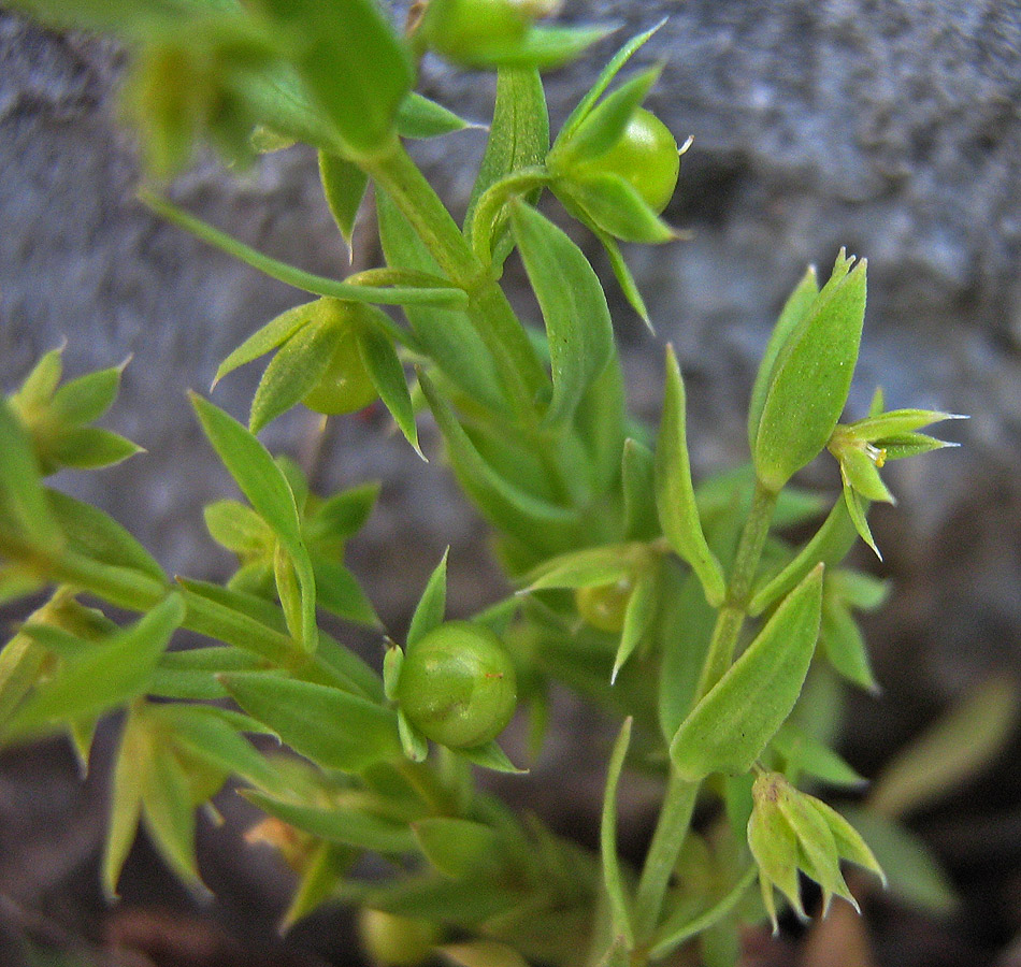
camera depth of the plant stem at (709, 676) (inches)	2
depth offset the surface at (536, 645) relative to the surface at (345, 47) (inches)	1
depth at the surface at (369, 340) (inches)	2
